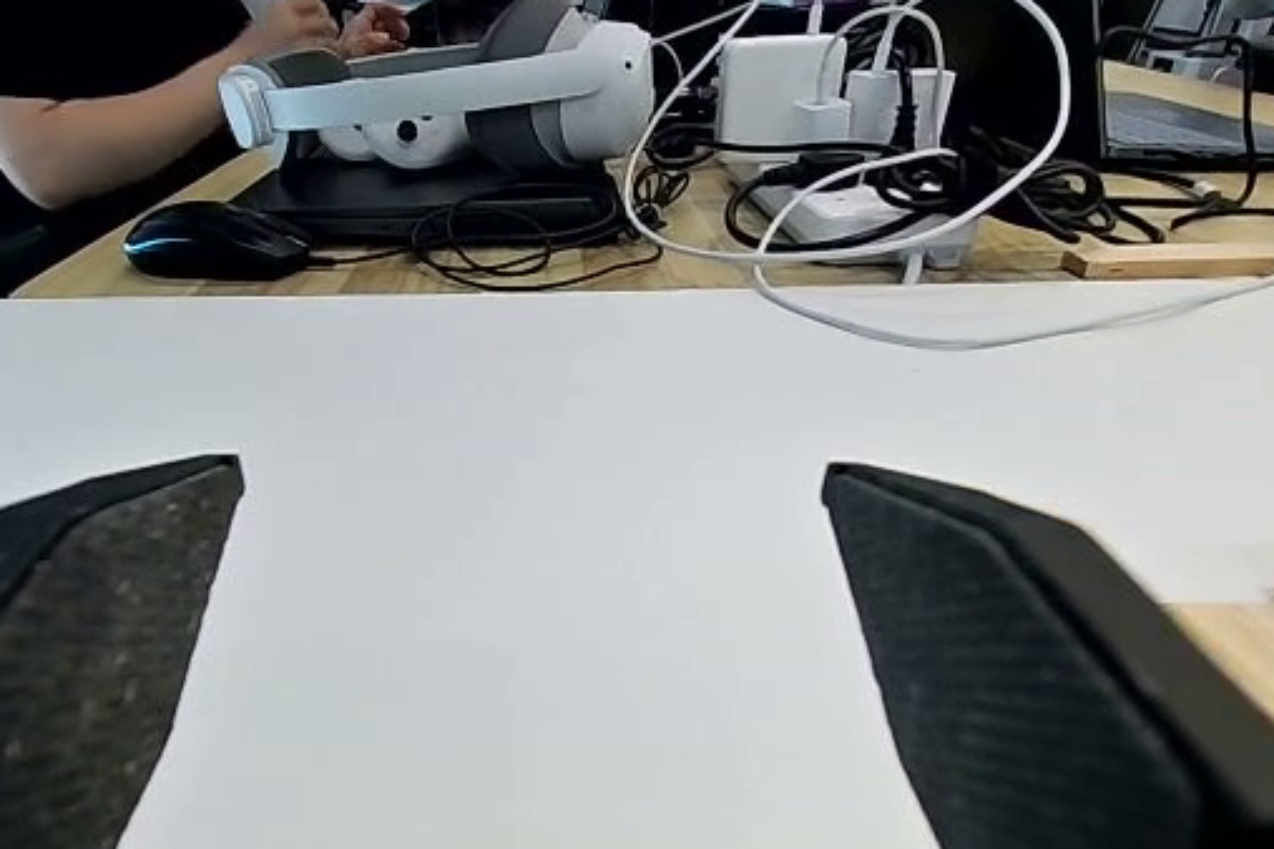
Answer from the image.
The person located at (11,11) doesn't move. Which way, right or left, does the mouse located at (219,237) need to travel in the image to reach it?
Left
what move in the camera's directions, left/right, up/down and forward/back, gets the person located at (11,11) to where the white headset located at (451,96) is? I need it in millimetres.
Right by 456 mm, down by 198 mm and back by 237 mm
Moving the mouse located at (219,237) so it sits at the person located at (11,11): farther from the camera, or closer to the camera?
Farther
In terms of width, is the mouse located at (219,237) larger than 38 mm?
Yes
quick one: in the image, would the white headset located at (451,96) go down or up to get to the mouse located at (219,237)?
Down
